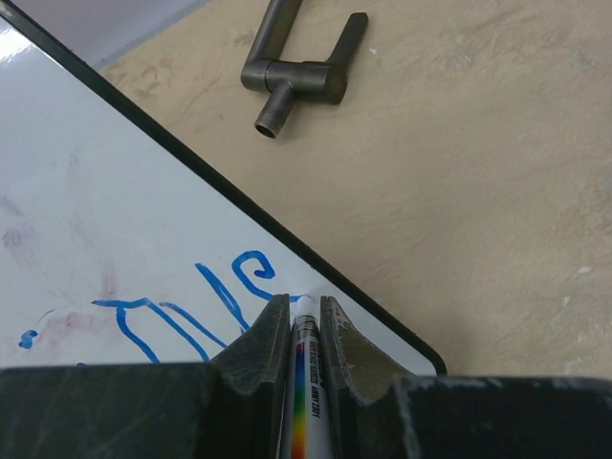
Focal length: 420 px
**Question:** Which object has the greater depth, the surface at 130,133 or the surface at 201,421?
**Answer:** the surface at 130,133

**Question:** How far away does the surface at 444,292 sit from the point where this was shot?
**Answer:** 247 mm

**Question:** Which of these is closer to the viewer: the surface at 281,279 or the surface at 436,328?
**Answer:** the surface at 281,279

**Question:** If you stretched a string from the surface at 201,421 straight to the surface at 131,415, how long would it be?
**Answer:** 6 mm

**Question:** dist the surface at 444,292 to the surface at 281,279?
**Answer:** 115 mm

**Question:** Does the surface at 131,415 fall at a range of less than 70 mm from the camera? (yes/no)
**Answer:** yes

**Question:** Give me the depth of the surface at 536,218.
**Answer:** 232 mm

